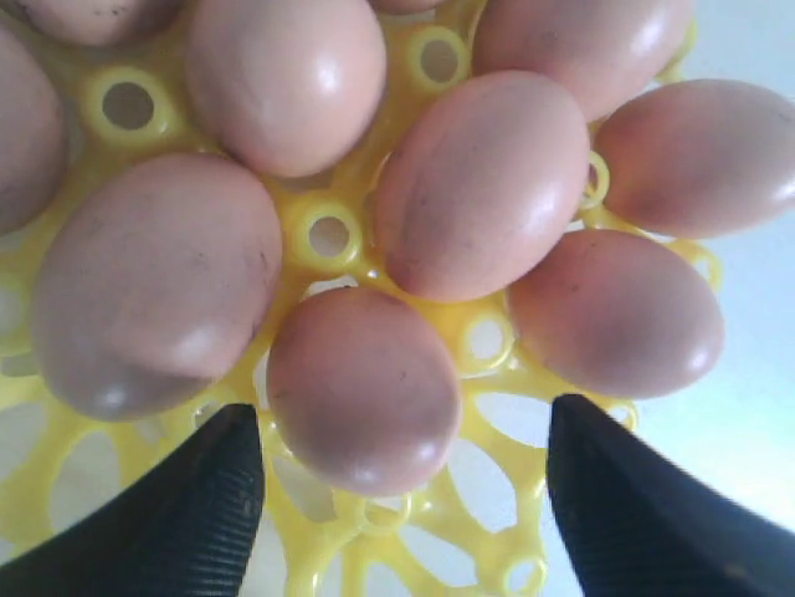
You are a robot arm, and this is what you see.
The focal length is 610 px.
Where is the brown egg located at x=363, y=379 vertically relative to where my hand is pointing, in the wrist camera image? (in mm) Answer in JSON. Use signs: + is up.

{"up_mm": 13}

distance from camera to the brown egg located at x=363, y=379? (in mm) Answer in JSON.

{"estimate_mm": 119}

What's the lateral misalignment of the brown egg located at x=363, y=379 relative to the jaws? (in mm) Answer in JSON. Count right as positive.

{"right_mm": -8}

